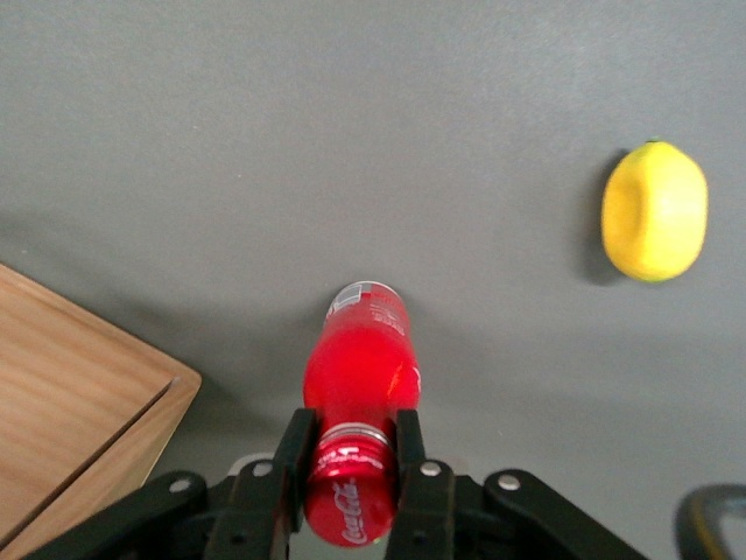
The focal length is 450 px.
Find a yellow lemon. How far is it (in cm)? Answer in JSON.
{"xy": [655, 211], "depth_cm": 25.7}
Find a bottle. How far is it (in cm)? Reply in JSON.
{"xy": [356, 362], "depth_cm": 17.0}
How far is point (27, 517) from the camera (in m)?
0.167
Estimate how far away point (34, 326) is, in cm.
25.6
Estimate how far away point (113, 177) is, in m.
0.287
